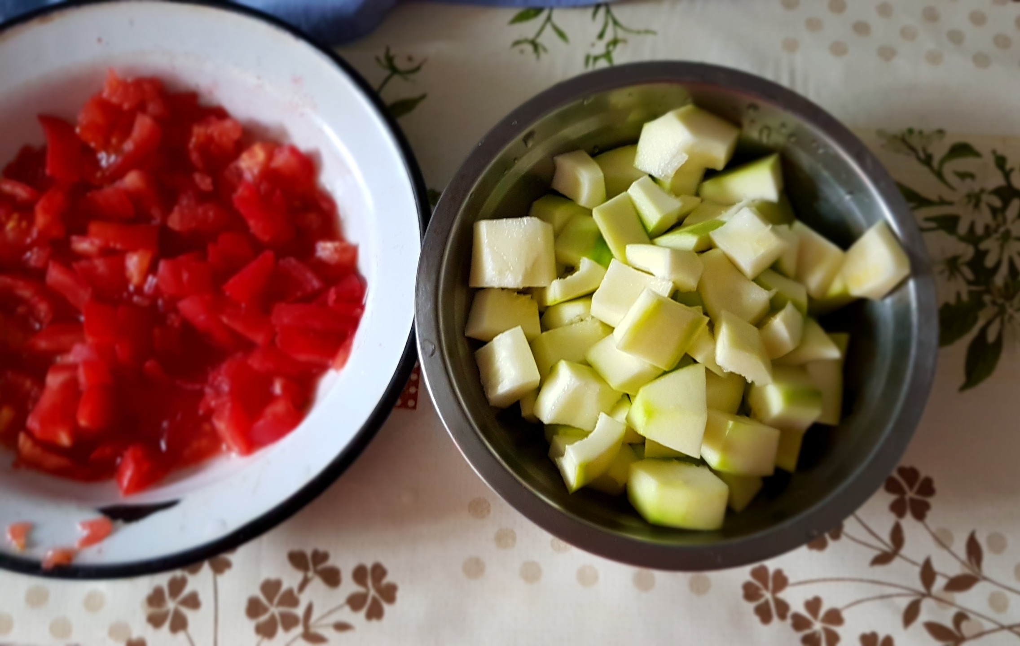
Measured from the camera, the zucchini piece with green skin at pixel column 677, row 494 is 11 inches away.
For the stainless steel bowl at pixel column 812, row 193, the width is 8 inches.
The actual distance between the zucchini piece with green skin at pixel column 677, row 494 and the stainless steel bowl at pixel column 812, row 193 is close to 5 inches.
